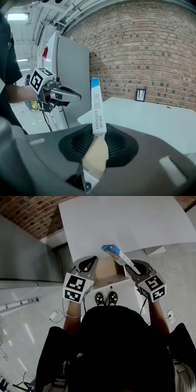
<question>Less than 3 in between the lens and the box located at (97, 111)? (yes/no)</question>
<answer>No.</answer>
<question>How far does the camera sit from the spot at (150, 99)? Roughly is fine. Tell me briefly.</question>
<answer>Somewhere near 21 in.</answer>
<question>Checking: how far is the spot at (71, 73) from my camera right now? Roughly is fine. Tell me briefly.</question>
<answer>Approximately 24 in.</answer>
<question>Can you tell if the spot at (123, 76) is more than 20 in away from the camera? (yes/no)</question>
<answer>Yes.</answer>
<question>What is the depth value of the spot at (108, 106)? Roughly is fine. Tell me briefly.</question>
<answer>Looks like 22 in.</answer>
